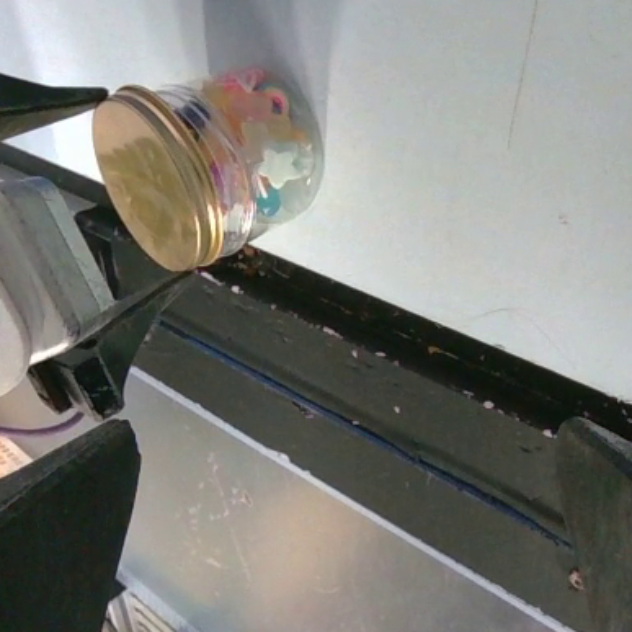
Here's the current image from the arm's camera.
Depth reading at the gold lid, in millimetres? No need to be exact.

311 mm

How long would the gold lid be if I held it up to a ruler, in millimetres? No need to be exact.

82 mm

